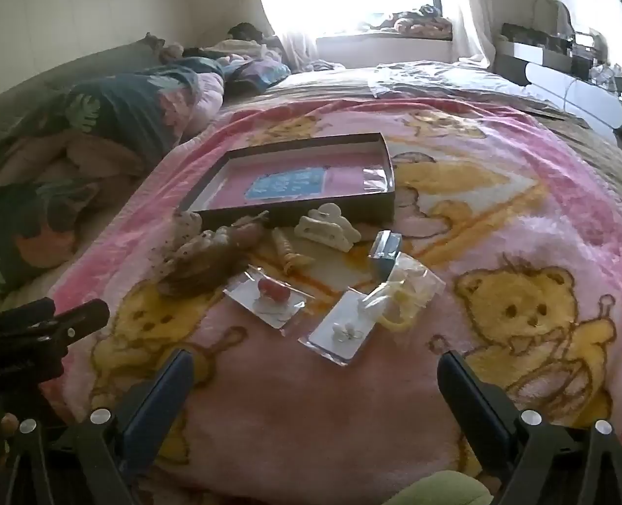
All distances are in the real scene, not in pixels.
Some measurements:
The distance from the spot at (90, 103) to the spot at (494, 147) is thirty-four inches.
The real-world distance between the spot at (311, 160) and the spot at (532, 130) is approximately twenty-two inches.
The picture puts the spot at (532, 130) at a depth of twenty-one inches.
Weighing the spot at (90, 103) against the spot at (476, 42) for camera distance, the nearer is the spot at (90, 103).
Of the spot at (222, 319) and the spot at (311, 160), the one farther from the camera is the spot at (311, 160).
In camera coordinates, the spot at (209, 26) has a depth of eighty-eight inches.
